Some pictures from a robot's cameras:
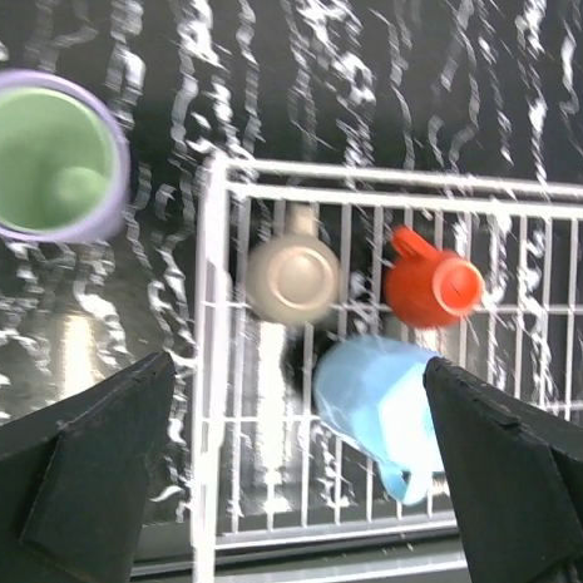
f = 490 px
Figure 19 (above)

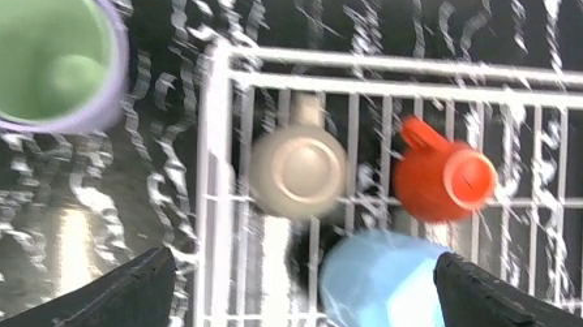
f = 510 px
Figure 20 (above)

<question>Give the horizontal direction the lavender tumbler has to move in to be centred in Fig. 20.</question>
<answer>Right.</answer>
